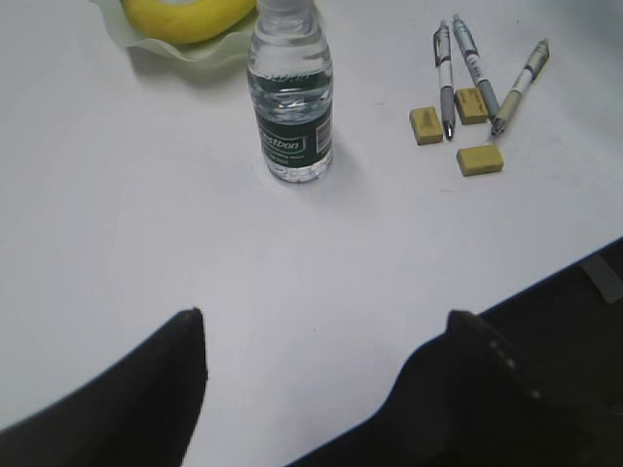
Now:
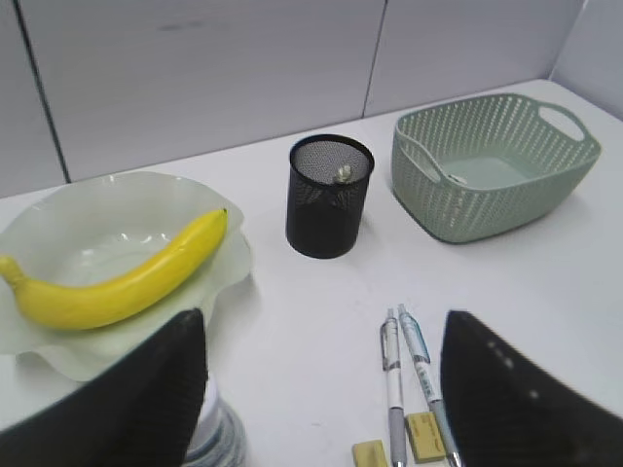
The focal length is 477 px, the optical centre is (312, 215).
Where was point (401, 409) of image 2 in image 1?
[451, 87]
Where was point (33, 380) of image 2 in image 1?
[149, 83]
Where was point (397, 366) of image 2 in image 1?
[448, 59]
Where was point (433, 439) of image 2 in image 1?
[478, 104]
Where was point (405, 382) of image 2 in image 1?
[455, 74]
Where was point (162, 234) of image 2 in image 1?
out of view
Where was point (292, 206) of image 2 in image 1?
out of view
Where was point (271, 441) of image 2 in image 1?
[342, 114]
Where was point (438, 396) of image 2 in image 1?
[486, 77]
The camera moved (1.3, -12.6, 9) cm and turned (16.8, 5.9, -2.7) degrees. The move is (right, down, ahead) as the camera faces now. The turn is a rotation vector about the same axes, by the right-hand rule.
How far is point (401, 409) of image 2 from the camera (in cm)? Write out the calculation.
Same point in image 1: (451, 87)
Lens distortion: small
Corrected for the turn = (451, 87) rotated by (-16.8, -5.9, 2.7) degrees = (398, 236)
Parallax in y = 236 - 409 = -173 px
Pixels from centre = 236 - 215 = 21 px
Depth = (focal length · move down - pixels from centre · move ahead) / parallax = (477 · (-12.6) - 21 · 9) / (-173) = (-6010.2 - 189) / (-173) = -6199.2 / (-173) = 35.8 cm
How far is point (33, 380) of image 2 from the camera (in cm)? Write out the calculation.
Same point in image 1: (149, 83)
Lens distortion: small
Corrected for the turn = (149, 83) rotated by (-16.8, -5.9, 2.7) degrees = (103, 215)
Parallax in y = 215 - 380 = -165 px
Pixels from centre = 215 - 215 = 0 px
Depth = (focal length · move down - pixels from centre · move ahead) / parallax = (477 · (-12.6) - 0 · 9) / (-165) = (-6010.2 - 0) / (-165) = -6010.2 / (-165) = 36.4 cm
